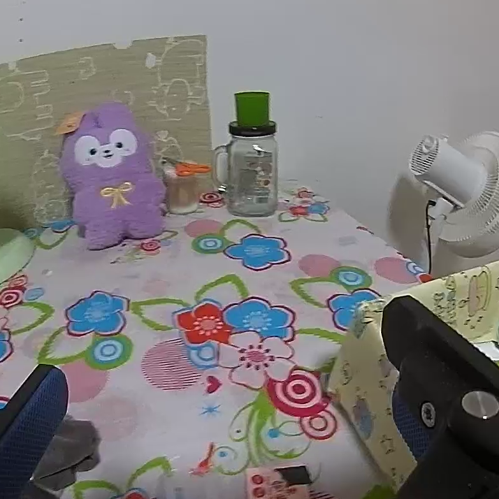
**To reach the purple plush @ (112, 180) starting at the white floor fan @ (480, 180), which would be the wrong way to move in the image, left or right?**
right

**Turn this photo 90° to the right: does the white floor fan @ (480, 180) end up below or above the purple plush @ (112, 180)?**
below

